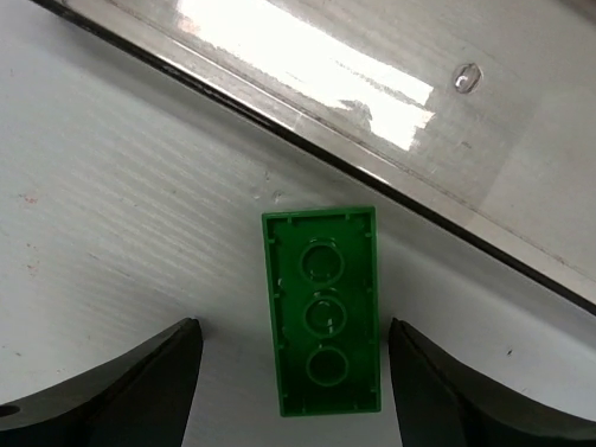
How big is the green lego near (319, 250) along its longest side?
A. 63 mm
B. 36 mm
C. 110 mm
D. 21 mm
A.

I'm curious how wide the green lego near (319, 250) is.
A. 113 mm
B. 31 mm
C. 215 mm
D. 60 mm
B.

